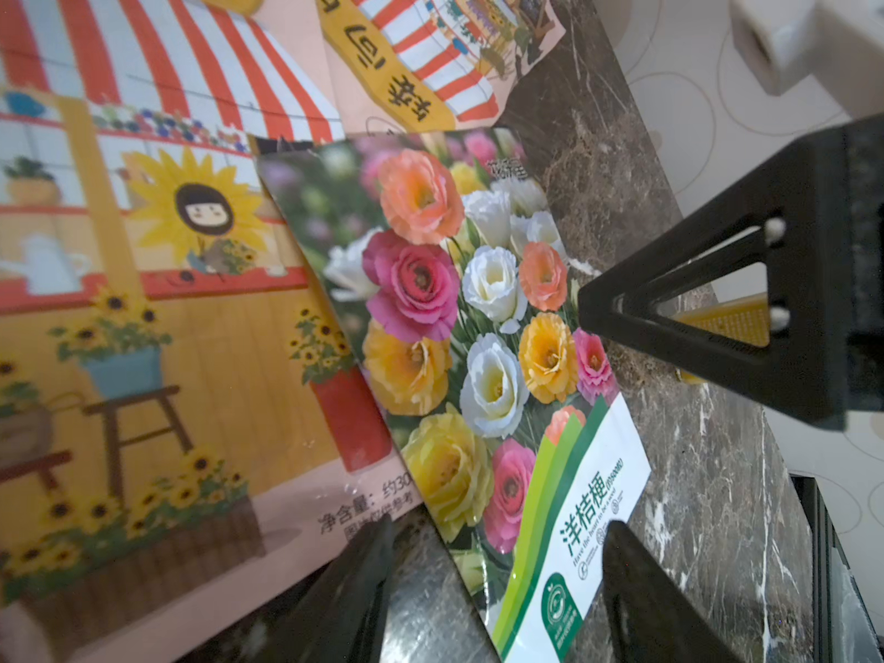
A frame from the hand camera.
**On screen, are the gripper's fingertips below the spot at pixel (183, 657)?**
No.

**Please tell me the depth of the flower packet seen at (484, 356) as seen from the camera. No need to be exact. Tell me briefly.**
Around 130 millimeters.

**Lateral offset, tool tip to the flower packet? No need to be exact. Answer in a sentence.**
My estimate is 3 millimeters left.

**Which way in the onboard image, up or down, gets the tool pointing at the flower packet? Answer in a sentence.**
Camera frame says up.

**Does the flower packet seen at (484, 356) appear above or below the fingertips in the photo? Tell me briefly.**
The flower packet seen at (484, 356) appears above the fingertips in the photo.

